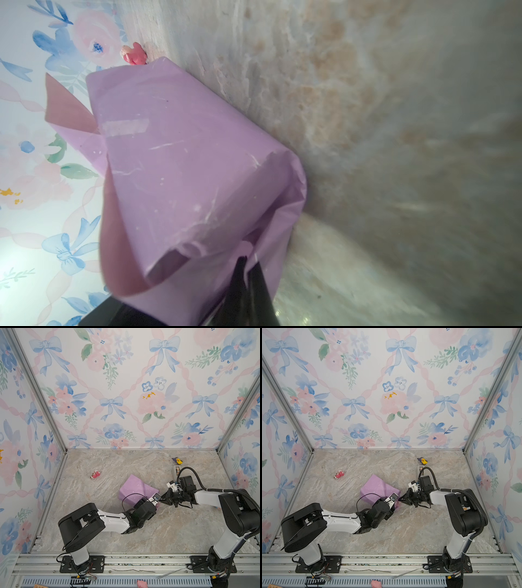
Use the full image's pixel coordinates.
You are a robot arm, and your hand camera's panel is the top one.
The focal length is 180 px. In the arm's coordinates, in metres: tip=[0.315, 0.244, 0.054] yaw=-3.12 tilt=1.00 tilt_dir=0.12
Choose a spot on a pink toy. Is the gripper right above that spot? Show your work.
Pink toy: pixel (134, 55)
Spot straight below the gripper: (301, 229)
Offset right in the picture: about -0.401 m
Offset up in the picture: about 0.075 m
Picture right, in the arm's axes = (cos(yaw), sin(yaw)) = (cos(-3.12), sin(-3.12)) = (-1.000, -0.022)
Picture up, in the arm's axes = (-sin(yaw), cos(yaw)) = (0.022, -1.000)
Move = offset right * picture right + offset up * picture up = -0.401 * (-1.000, -0.022) + 0.075 * (0.022, -1.000) = (0.403, -0.066) m
Goal = tip + move = (0.315, 0.244) + (0.403, -0.066) = (0.718, 0.178) m
Distance to move = sqrt(0.403^2 + (-0.066)^2) = 0.408 m
Lined up (within 0.02 m)? 0.408 >= 0.02, so no
